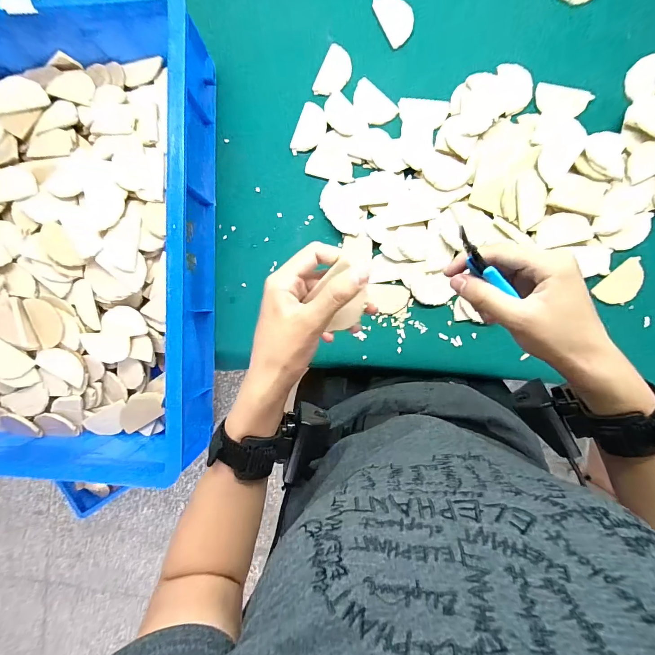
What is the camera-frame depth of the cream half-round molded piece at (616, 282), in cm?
46.7
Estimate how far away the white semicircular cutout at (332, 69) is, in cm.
49.1
